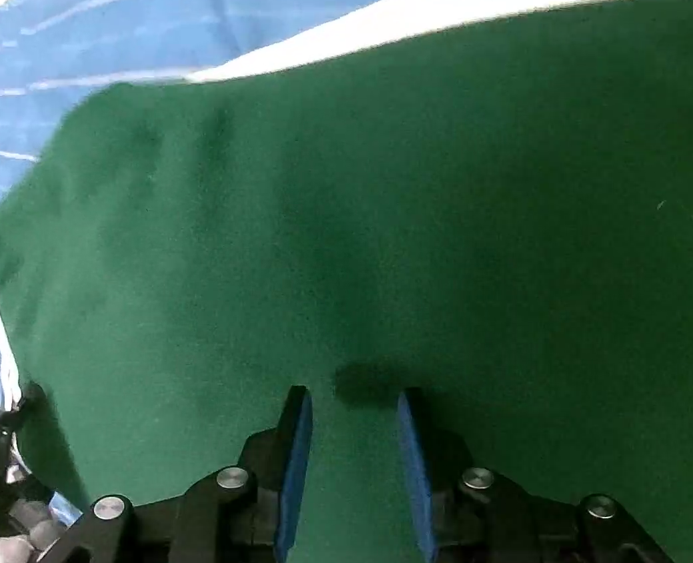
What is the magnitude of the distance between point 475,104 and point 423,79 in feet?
0.054

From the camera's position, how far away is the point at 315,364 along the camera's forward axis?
128 mm

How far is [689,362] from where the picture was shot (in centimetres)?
8.6

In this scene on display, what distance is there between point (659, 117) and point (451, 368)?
9.6 cm

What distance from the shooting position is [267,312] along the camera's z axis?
0.133 m

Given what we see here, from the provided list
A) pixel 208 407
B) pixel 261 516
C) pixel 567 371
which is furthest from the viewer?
pixel 208 407

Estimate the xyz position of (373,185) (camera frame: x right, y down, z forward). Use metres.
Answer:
(0.008, -0.027, 0.115)

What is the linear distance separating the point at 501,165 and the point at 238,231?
84 millimetres

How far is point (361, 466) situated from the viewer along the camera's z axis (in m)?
0.126

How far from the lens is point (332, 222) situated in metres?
0.120

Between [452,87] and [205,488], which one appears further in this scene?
[452,87]

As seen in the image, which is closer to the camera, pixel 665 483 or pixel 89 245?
pixel 665 483

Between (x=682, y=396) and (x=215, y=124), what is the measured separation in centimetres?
17.6

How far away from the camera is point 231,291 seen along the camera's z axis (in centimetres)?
13.7

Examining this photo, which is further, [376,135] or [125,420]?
[125,420]

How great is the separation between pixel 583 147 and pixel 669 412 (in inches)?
3.18

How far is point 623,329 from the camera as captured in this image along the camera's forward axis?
0.093 meters

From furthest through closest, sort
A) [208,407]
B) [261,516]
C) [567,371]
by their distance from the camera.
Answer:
[208,407], [567,371], [261,516]

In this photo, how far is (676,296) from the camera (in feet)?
0.284

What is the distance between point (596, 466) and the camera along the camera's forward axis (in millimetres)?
97

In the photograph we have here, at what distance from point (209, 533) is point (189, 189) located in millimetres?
114

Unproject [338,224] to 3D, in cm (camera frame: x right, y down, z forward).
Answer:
(-0.2, -1.7, 12.0)

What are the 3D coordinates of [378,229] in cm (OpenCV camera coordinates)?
(0.9, -1.5, 11.6)
